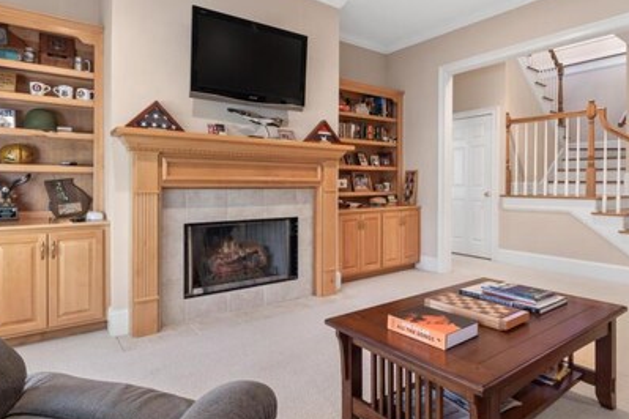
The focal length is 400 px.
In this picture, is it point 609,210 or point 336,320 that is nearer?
point 336,320

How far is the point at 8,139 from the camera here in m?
3.04

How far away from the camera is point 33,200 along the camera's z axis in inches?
123

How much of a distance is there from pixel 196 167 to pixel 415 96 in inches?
116

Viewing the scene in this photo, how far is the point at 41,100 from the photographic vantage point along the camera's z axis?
113 inches

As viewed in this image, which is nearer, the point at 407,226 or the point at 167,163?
the point at 167,163

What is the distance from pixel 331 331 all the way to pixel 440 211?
2.33 m

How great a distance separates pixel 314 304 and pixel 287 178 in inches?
43.8

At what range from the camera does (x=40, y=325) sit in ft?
9.23

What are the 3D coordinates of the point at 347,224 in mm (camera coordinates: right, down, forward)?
(360, 140, 4261)

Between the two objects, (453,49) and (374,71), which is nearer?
(453,49)

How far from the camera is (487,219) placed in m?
5.53

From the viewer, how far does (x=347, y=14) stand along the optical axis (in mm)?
4192

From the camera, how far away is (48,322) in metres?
2.83

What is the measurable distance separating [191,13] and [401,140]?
9.60 ft

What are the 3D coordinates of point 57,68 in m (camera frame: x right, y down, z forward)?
(-1.85, -1.03, 2.90)

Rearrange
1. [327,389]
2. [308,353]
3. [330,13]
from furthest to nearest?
[330,13], [308,353], [327,389]

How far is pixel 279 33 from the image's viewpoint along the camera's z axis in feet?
11.0

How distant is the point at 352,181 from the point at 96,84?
2798mm

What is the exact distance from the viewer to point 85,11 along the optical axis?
125 inches

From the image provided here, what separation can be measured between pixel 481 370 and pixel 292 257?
2.49 m

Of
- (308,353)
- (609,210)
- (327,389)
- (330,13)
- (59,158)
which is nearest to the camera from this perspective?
(327,389)

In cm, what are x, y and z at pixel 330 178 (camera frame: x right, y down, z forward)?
(16, -31, 380)
